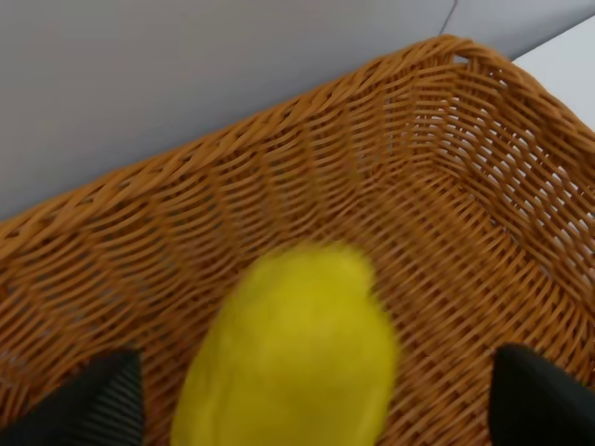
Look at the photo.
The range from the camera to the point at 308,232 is 28.2 cm.
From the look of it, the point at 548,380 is 10.0 cm from the camera.
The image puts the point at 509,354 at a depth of 11.2 cm.
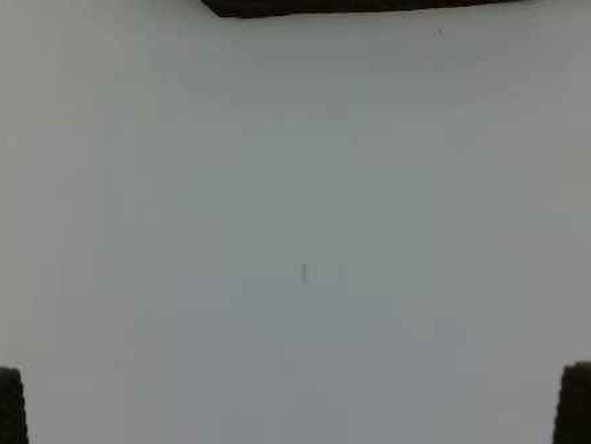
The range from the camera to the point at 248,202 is 45.1 cm.
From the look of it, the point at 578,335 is 42.4 cm from the camera.
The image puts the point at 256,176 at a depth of 46.1 cm.
